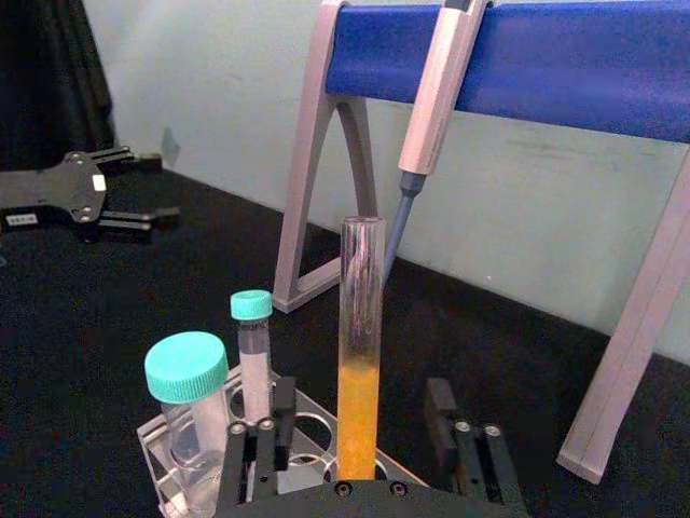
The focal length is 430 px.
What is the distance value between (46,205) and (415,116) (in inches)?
10.93

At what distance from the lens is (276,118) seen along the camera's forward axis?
58.6 cm

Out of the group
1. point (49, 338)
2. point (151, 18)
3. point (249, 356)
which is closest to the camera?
point (249, 356)

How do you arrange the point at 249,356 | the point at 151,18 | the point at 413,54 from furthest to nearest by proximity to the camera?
the point at 151,18 → the point at 413,54 → the point at 249,356

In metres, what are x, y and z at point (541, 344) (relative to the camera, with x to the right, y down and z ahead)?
(0.182, 0.078, 0.384)

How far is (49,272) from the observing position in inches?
18.55

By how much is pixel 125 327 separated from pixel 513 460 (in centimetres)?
34.1

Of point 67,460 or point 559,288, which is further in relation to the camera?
point 559,288

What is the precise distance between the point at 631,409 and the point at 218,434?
0.999 ft

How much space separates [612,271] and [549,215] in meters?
0.07

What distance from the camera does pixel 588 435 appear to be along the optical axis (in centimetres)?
26.4

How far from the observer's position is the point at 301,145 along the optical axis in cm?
37.2

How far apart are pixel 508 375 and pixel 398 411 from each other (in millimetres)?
104

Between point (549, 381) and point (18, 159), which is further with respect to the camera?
point (18, 159)

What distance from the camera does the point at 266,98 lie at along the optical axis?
1.921 ft

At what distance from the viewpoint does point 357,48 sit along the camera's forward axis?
33.3 cm

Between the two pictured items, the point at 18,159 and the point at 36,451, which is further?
the point at 18,159

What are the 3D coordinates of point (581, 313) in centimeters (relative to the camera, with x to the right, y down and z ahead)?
(23.4, 5.3, 41.3)

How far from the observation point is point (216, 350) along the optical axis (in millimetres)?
189

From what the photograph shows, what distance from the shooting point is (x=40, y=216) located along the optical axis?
0.32 meters

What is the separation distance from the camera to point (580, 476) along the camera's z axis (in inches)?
10.63

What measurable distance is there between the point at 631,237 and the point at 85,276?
543 millimetres

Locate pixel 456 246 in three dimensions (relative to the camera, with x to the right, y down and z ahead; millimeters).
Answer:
(127, -14, 474)
